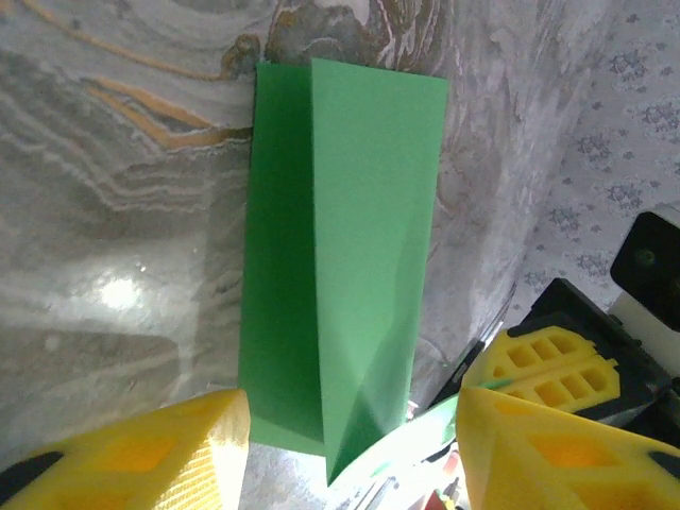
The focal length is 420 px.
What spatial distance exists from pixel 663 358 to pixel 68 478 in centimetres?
22.9

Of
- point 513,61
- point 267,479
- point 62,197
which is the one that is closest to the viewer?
point 62,197

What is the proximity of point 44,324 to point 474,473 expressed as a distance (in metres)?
0.081

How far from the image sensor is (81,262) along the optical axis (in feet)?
0.208

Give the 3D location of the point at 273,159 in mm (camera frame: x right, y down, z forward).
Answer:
(-15, -20, 87)

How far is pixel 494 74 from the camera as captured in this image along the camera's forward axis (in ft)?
0.641

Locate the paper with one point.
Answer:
(340,266)

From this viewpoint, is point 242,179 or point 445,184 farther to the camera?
point 445,184

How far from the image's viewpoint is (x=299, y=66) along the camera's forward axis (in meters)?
0.086

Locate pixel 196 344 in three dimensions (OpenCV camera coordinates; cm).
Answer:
(-3.3, 2.0, 9.2)

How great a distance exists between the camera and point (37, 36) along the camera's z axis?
4.9 cm

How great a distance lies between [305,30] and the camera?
0.084m

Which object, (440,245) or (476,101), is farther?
(440,245)

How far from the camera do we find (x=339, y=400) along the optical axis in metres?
0.114

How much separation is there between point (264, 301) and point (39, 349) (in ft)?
0.156

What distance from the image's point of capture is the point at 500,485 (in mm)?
68

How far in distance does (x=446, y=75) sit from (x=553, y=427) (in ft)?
0.405

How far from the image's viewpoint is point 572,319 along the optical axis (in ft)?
0.652
